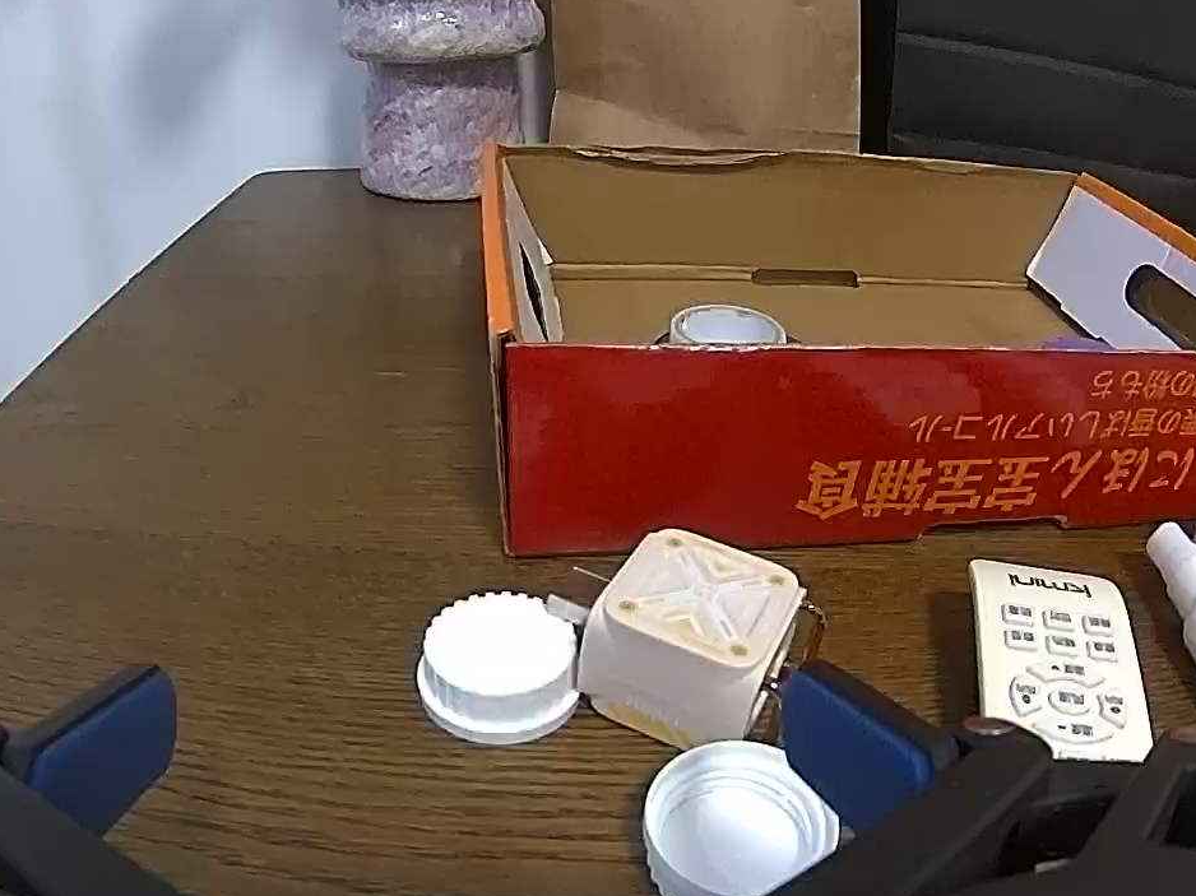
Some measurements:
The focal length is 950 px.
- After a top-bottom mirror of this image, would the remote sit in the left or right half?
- Right
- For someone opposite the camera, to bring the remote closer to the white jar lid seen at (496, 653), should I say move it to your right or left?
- Right
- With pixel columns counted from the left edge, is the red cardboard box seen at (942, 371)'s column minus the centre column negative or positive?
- Positive
